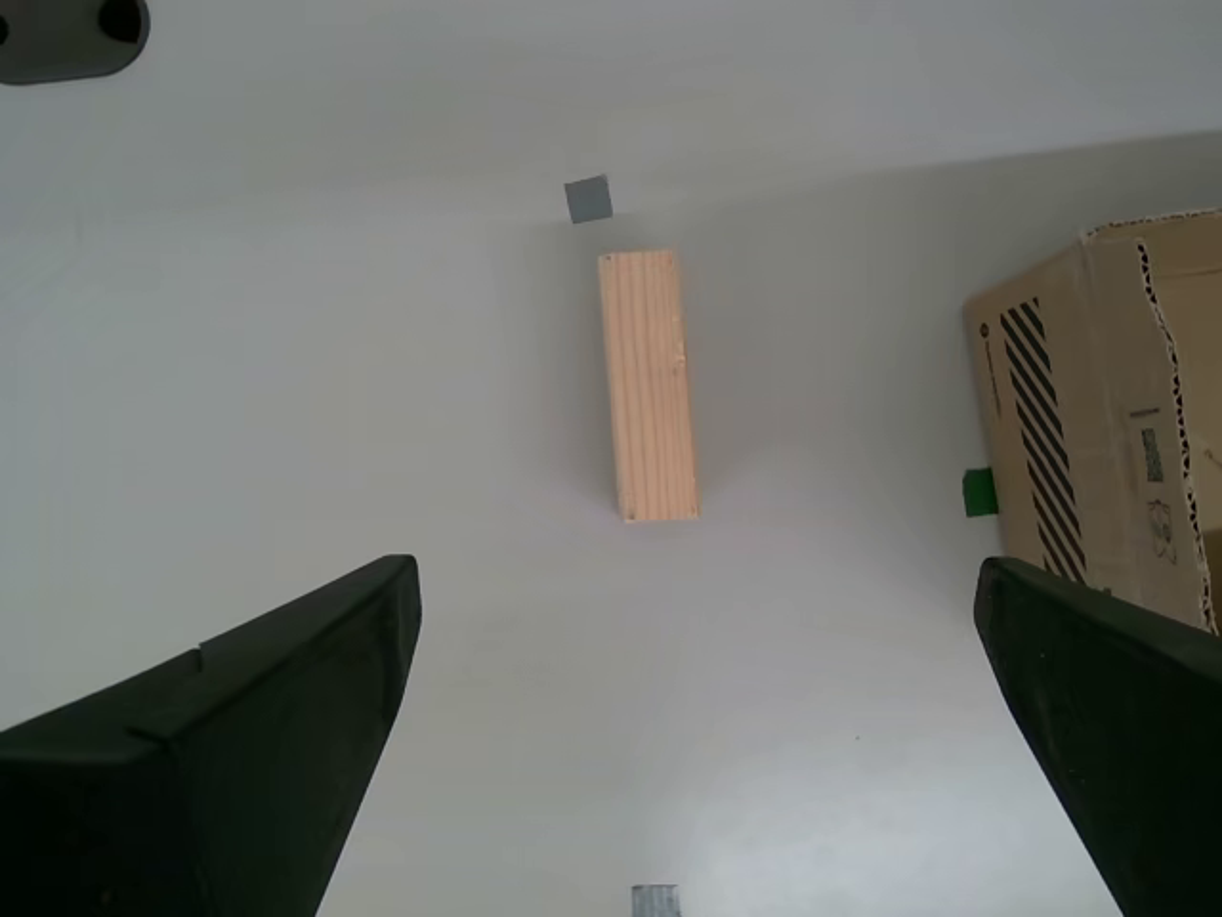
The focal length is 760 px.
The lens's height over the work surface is 40 cm.
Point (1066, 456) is 8 cm above the work surface.
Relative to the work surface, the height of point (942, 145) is 0 cm.
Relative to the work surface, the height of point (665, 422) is 6 cm.
